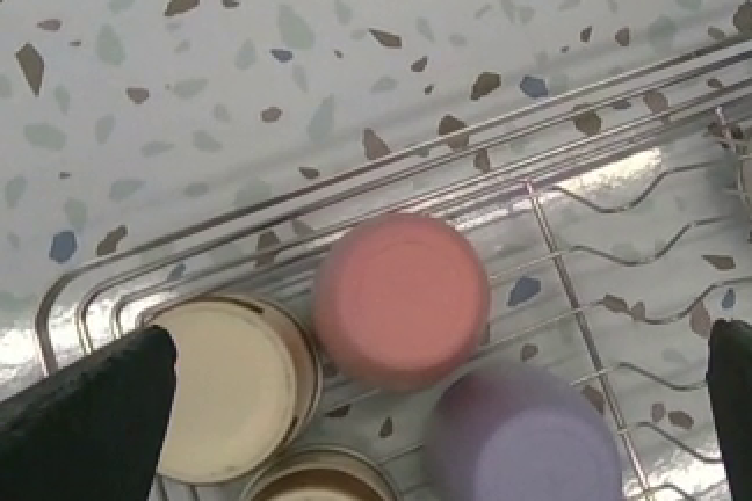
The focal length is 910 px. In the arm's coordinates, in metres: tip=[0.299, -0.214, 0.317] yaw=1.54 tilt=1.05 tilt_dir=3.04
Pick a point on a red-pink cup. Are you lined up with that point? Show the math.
Red-pink cup: pixel (402, 284)
Spot straight below the gripper: (399, 359)
Error right in the picture ≈ 0.001 m
Error up in the picture ≈ 0.026 m
Picture right, in the arm's axes = (cos(yaw), sin(yaw)) = (cos(1.54), sin(1.54)) = (0.031, 1.000)
Picture up, in the arm's axes = (-sin(yaw), cos(yaw)) = (-1.000, 0.031)
Move = error right * picture right + error up * picture up = 0.001 * (0.031, 1.000) + 0.026 * (-1.000, 0.031) = (-0.026, 0.002) m
New position = tip + move = (0.299, -0.214) + (-0.026, 0.002) = (0.273, -0.212) m
Distance to move = sqrt((-0.026)^2 + 0.002^2) = 0.026 m
Lined up (within 0.02 m)? 0.026 >= 0.02, so no
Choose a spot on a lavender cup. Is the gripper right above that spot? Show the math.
Lavender cup: pixel (521, 453)
Spot straight below the gripper: (399, 359)
Error right in the picture ≈ 0.043 m
Error up in the picture ≈ -0.032 m
Picture right, in the arm's axes = (cos(yaw), sin(yaw)) = (cos(1.54), sin(1.54)) = (0.031, 1.000)
Picture up, in the arm's axes = (-sin(yaw), cos(yaw)) = (-1.000, 0.031)
Move = error right * picture right + error up * picture up = 0.043 * (0.031, 1.000) + (-0.032) * (-1.000, 0.031) = (0.033, 0.042) m
New position = tip + move = (0.299, -0.214) + (0.033, 0.042) = (0.332, -0.172) m
Distance to move = sqrt(0.033^2 + 0.042^2) = 0.053 m
Lined up (within 0.02 m)? 0.053 >= 0.02, so no
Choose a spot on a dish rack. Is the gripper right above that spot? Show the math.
Dish rack: pixel (595, 198)
Spot straight below the gripper: (399, 359)
Error right in the picture ≈ 0.105 m
Error up in the picture ≈ 0.086 m
Picture right, in the arm's axes = (cos(yaw), sin(yaw)) = (cos(1.54), sin(1.54)) = (0.031, 1.000)
Picture up, in the arm's axes = (-sin(yaw), cos(yaw)) = (-1.000, 0.031)
Move = error right * picture right + error up * picture up = 0.105 * (0.031, 1.000) + 0.086 * (-1.000, 0.031) = (-0.083, 0.108) m
New position = tip + move = (0.299, -0.214) + (-0.083, 0.108) = (0.216, -0.106) m
Distance to move = sqrt((-0.083)^2 + 0.108^2) = 0.136 m
Lined up (within 0.02 m)? 0.136 >= 0.02, so no
